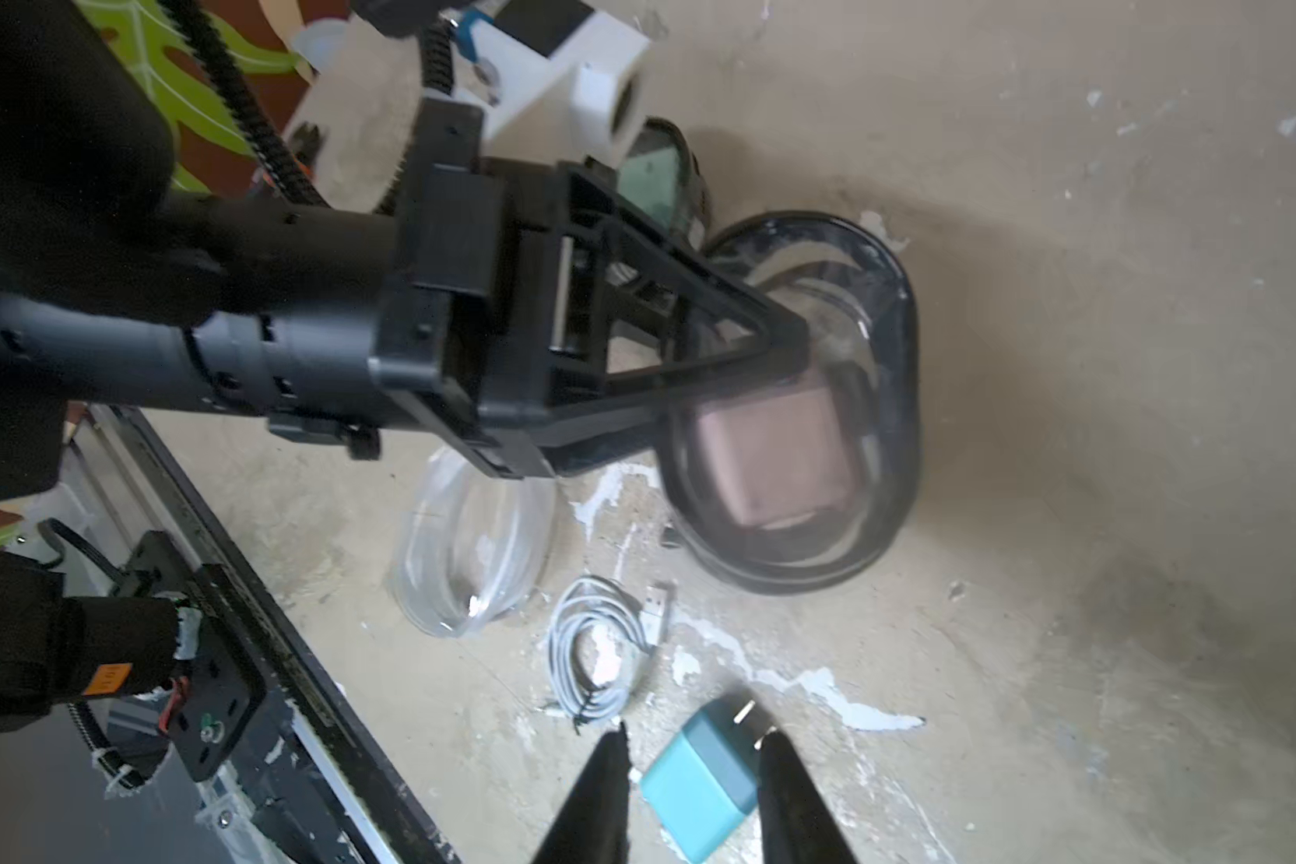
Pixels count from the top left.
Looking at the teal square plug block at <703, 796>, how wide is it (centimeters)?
Approximately 5 centimeters.
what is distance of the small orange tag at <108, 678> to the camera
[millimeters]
Approximately 336 millimeters.
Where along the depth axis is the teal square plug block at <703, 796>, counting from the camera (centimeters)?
Approximately 22 centimeters.
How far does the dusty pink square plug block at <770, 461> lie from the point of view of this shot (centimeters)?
Approximately 15 centimeters.
